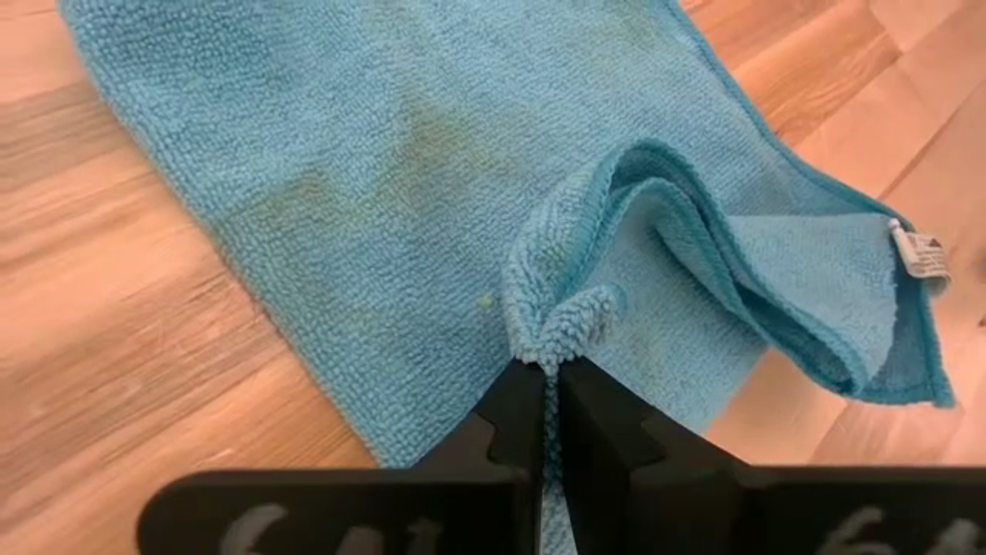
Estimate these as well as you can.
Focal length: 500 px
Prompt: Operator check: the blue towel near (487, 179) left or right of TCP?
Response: left

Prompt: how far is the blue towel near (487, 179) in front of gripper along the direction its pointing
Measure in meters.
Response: 0.063

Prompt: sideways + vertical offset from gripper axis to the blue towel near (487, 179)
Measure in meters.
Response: left 0.013; up 0.032

